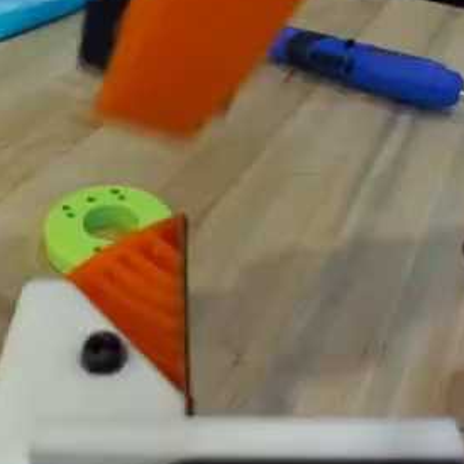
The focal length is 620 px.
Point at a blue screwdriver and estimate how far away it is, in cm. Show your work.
Position in the image: (405, 78)
Endpoints: (369, 91), (380, 49)
Size in the image = √((380 - 369)² + (91 - 49)²) = 43 px
Actual size ≈ 4.2 cm
Distance from the camera = focal length × actual size / size in the image = 620 × 4.2 / 43 = 60.6 cm
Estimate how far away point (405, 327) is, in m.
0.382
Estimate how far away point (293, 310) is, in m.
0.388
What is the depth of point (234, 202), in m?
0.472
